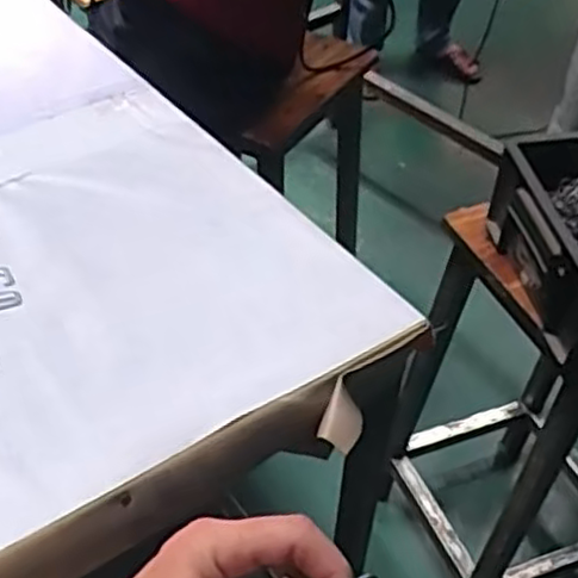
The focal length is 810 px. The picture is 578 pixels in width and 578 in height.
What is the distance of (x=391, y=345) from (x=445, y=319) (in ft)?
1.614

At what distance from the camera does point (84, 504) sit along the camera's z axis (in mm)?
524

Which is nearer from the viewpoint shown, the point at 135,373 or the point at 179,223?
the point at 135,373

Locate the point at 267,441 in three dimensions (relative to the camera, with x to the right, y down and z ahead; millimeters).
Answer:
(-16, 114, 595)

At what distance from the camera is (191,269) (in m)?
0.702

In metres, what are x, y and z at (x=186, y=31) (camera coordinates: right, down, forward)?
(-0.134, -0.328, 1.089)

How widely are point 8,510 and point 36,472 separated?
35mm

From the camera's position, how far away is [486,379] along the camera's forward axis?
67.47 inches

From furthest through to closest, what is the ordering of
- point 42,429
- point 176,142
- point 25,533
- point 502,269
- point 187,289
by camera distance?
point 502,269 > point 176,142 > point 187,289 > point 42,429 > point 25,533

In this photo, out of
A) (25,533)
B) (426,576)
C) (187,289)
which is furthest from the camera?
(426,576)

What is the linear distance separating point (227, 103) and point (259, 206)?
19.68 inches

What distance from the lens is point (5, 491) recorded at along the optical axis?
0.536 meters

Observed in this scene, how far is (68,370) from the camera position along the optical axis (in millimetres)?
623

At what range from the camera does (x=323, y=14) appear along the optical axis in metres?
2.064

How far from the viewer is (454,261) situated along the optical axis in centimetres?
105.7

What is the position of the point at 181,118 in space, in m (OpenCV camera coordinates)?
(-0.114, -0.177, 0.878)

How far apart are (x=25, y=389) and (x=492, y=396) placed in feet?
4.204

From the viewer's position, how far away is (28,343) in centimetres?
64.4

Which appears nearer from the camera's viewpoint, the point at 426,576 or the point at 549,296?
the point at 549,296

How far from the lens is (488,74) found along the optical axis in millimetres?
2486

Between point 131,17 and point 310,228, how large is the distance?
542 mm

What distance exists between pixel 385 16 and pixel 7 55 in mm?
1633

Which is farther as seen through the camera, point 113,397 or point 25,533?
point 113,397
